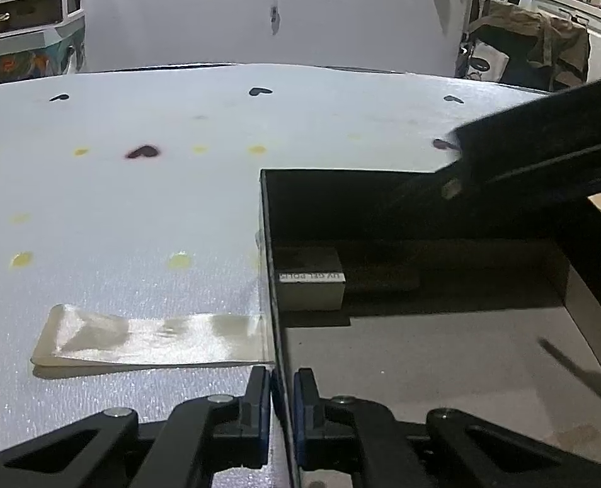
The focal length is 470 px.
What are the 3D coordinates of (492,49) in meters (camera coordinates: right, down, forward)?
(0.585, -0.596, 1.262)

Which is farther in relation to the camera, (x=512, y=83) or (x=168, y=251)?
(x=512, y=83)

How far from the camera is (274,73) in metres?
0.605

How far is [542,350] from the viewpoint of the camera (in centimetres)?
23.7

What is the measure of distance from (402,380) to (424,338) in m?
0.032

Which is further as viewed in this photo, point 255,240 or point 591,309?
point 255,240

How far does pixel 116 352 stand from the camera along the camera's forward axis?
0.215m

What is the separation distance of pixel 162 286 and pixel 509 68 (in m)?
1.370

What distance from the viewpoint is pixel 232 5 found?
1200 mm

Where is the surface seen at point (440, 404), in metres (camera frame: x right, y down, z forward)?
(0.067, 0.075, 0.206)

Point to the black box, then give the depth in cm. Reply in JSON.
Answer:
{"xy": [599, 250], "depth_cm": 23.8}

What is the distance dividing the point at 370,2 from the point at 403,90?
81.2 centimetres

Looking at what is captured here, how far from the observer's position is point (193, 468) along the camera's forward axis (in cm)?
6.9

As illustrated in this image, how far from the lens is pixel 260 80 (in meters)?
0.577

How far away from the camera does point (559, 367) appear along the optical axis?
22.7 cm

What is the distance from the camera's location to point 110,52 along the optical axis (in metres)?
1.215

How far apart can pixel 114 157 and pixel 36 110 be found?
19.7 centimetres

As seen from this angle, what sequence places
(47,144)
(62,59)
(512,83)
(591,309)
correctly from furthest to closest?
(512,83)
(62,59)
(47,144)
(591,309)
